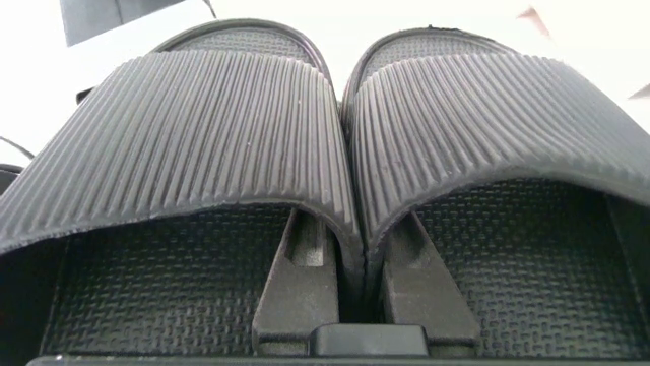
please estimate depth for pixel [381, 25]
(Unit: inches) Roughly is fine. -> approx. 27 inches
